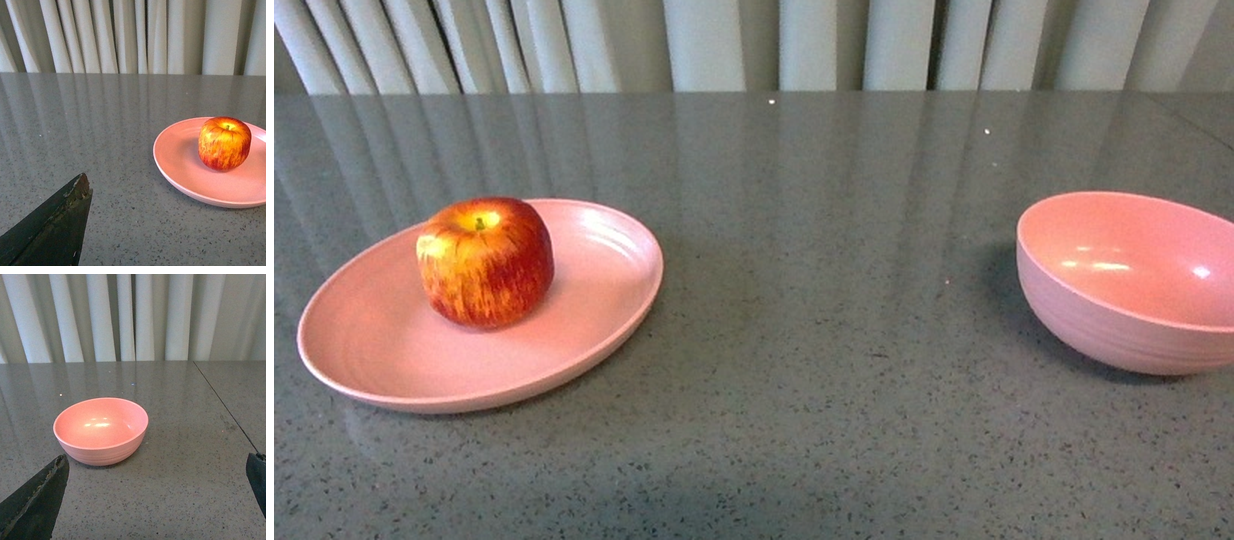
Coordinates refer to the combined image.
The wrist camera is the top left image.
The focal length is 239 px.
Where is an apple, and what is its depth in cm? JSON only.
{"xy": [224, 143], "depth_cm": 29.1}
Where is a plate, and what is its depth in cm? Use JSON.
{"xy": [179, 158], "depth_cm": 34.9}
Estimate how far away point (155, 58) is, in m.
0.70
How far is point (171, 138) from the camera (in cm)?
37.4
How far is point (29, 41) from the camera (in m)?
0.67
